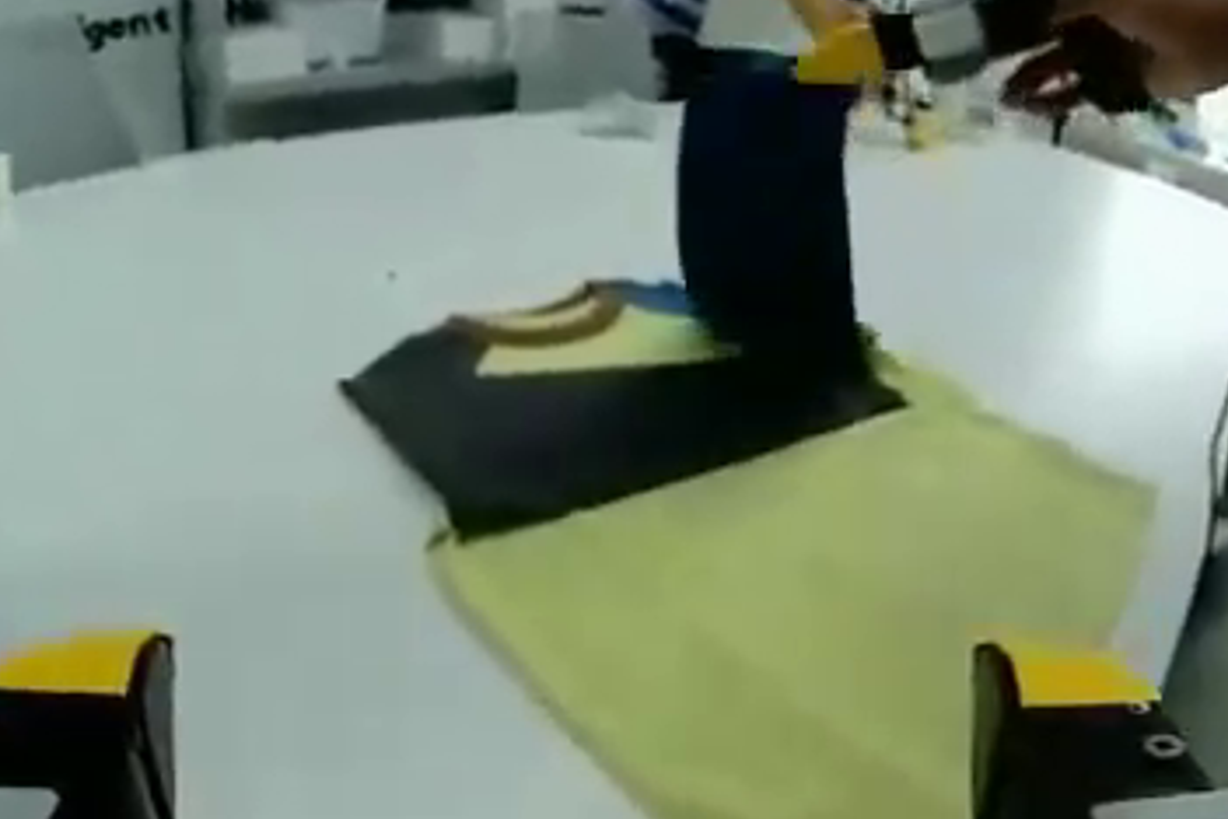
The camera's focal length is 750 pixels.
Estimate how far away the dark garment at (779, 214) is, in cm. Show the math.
Actual size ≈ 9.1 cm
Edge pixels: (680, 219), (844, 211)
Size in pixels = √((844 − 680)² + (219 − 211)²) = 164 px
Depth = focal length × actual size ÷ size in pixels = 750 × 9.1 ÷ 164 = 41.6 cm
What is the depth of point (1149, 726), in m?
0.06
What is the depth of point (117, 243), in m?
0.64
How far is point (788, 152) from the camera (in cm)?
36.9
